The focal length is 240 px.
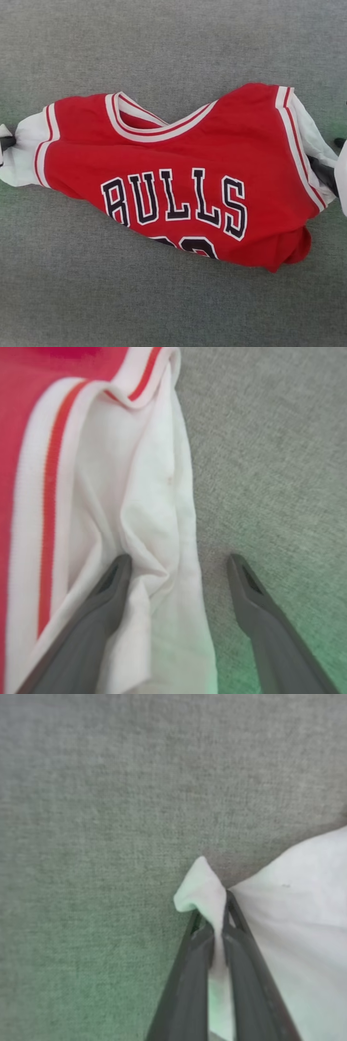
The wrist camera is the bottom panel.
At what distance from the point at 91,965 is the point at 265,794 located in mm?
93

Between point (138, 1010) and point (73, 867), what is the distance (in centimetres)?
6.5

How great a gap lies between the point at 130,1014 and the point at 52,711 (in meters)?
0.117

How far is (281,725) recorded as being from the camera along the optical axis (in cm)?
7.4

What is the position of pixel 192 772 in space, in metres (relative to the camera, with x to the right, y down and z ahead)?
(0.006, -0.032, 0.079)

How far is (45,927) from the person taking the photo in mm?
98

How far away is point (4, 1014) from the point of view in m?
0.107

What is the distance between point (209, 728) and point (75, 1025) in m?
0.129

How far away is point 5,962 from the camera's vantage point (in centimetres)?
10.2

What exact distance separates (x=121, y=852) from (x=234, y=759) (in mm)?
51

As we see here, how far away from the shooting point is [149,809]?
3.28 inches

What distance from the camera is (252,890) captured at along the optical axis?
3.27 inches

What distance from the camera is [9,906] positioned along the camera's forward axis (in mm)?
97

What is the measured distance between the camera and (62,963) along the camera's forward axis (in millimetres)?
101

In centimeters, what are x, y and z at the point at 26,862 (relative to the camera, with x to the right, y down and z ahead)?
(-5.1, -0.2, 9.2)

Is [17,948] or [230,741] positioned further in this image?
[17,948]

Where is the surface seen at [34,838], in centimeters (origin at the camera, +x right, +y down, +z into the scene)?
(-4.7, -1.0, 9.0)

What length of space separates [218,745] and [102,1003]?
0.361 ft

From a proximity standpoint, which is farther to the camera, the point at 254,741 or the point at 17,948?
the point at 17,948

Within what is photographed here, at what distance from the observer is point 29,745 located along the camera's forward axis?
8.3 centimetres
